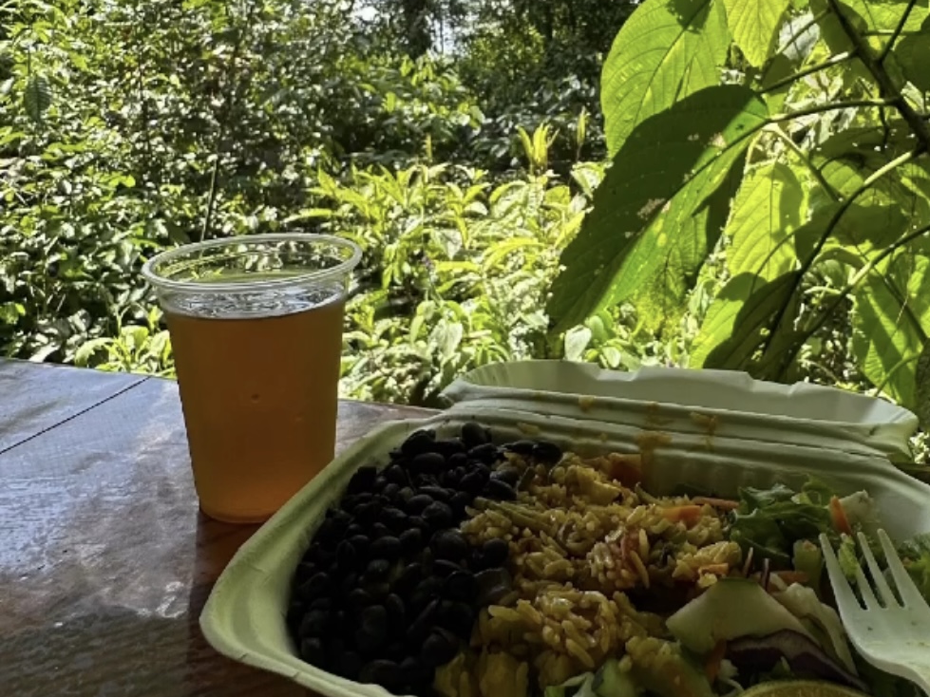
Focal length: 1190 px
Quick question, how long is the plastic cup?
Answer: It measures roughly 9.8 centimetres.
